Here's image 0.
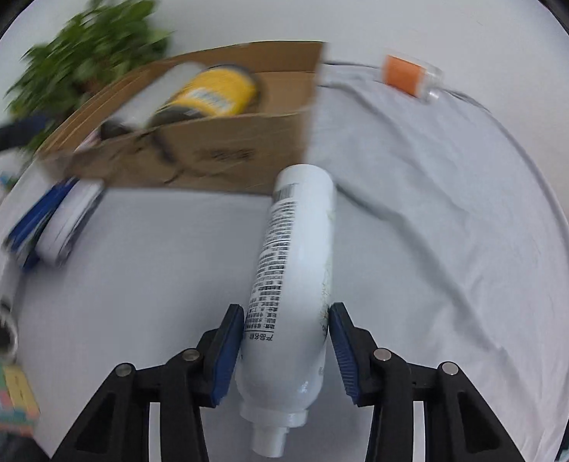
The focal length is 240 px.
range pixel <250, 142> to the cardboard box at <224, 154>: 2.5cm.
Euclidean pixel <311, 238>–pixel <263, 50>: 44.6cm.
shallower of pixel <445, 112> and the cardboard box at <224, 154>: The cardboard box at <224, 154>.
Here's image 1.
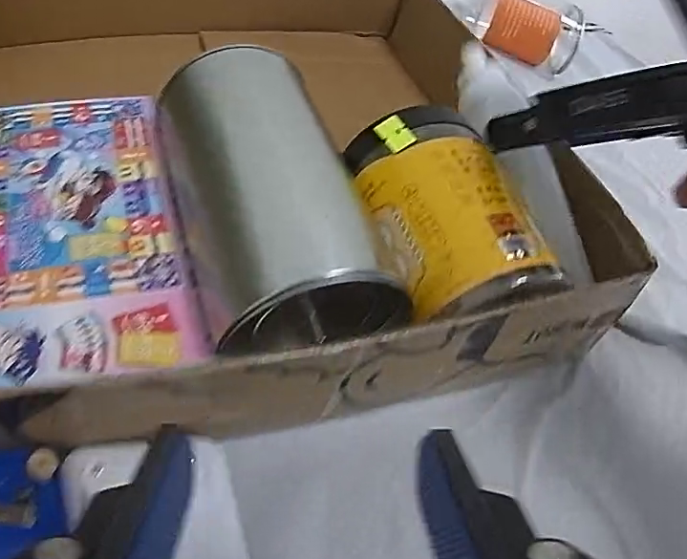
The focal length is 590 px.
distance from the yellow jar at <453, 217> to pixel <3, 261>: 20.4cm.
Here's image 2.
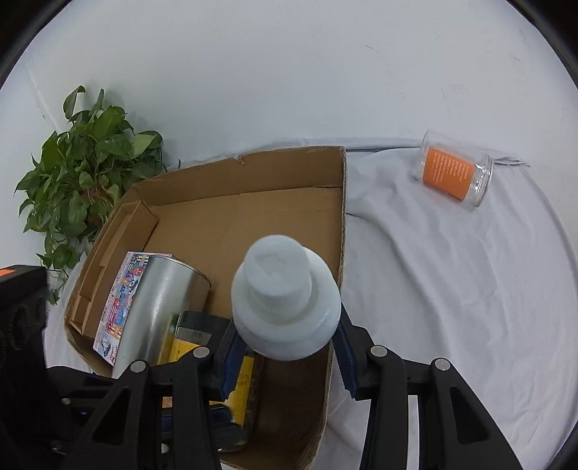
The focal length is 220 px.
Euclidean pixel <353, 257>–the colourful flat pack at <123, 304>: 35.5cm.
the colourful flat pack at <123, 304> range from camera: 27.6cm.
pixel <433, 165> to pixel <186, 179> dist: 43.1cm.
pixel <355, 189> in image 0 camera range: 20.4cm.
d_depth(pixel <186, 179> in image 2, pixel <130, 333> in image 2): 18.6cm.
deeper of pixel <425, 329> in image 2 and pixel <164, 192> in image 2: Pixel <164, 192> in image 2.
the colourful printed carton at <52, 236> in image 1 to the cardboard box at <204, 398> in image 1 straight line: 11.3cm.
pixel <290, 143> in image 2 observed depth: 43.3cm.
